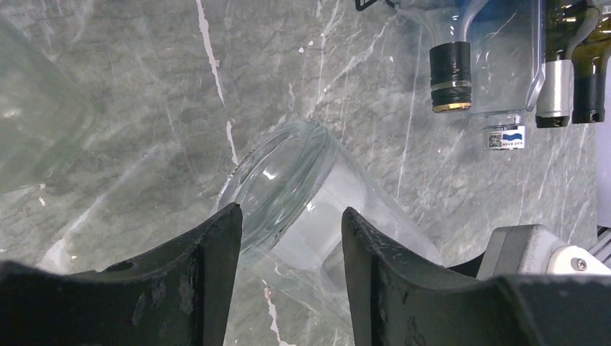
The black cap @ 450,54: how wide?
a: 2.8 centimetres
b: 4.9 centimetres
c: 1.6 centimetres
a
Say which is more distant from the camera: the bottle @ 571,14 or the black cap @ 450,54.
a: the black cap
b: the bottle
b
